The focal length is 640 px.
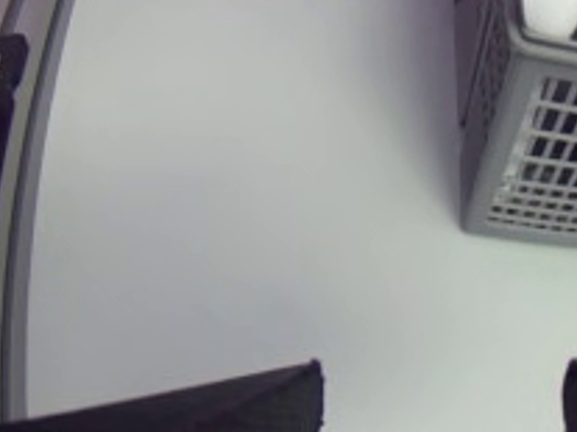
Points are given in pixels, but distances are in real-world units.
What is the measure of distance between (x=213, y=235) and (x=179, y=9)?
0.536ft

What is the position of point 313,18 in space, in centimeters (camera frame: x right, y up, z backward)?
(1.1, 11.6, -36.2)

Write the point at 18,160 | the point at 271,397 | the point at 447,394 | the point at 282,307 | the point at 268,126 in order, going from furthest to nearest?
the point at 268,126 → the point at 18,160 → the point at 282,307 → the point at 447,394 → the point at 271,397

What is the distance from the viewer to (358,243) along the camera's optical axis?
0.918 ft

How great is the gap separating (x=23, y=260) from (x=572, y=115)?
245 millimetres

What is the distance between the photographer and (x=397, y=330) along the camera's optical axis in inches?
10.11

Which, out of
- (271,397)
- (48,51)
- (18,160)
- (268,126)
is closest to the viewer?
(271,397)

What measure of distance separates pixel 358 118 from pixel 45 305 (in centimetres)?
17.8

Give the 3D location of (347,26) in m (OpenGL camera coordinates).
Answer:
(0.031, 0.110, -0.356)

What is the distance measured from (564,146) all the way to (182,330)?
0.171 meters

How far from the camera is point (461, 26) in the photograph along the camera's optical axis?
32.5cm

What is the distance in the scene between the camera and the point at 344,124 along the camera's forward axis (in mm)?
317

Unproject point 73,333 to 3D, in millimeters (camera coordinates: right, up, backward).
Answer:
(-97, -50, -268)

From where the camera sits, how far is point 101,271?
0.928ft

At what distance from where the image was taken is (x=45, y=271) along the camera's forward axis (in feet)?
0.936

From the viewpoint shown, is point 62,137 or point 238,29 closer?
point 62,137

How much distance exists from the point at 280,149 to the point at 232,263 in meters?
0.065

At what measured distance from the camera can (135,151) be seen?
318 millimetres

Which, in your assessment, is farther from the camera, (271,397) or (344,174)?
(344,174)

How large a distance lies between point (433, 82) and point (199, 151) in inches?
5.07

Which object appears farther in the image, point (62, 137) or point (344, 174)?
point (62, 137)

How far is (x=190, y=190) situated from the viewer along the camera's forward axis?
11.89 inches

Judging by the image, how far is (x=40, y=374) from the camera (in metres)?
0.259
